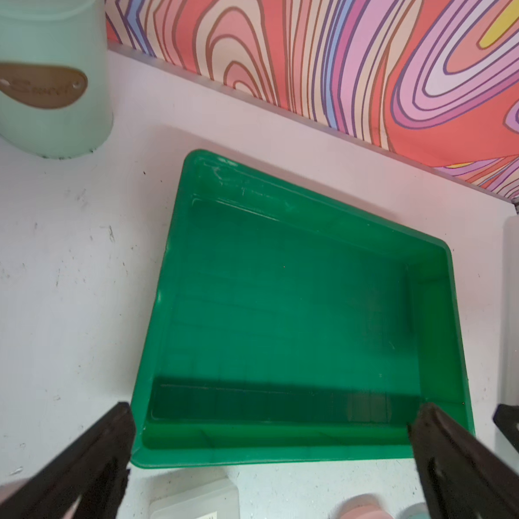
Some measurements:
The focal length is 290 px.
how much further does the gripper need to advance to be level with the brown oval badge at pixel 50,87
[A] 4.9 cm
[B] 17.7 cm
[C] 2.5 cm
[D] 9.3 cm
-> B
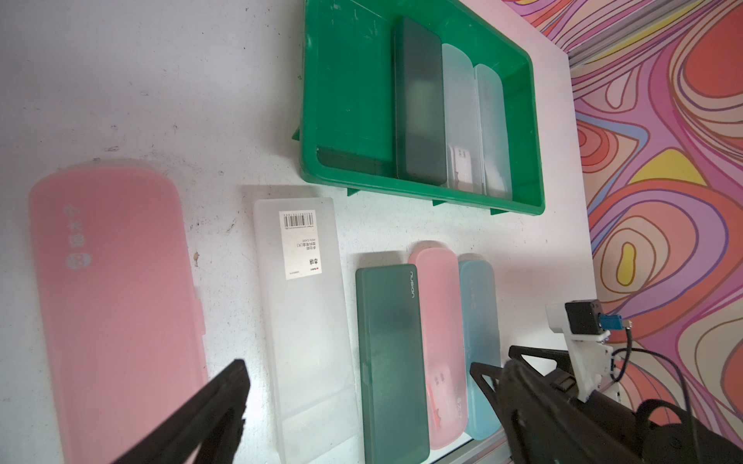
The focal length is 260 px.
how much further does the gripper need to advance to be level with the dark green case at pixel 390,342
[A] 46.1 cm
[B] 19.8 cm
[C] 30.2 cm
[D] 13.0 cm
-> D
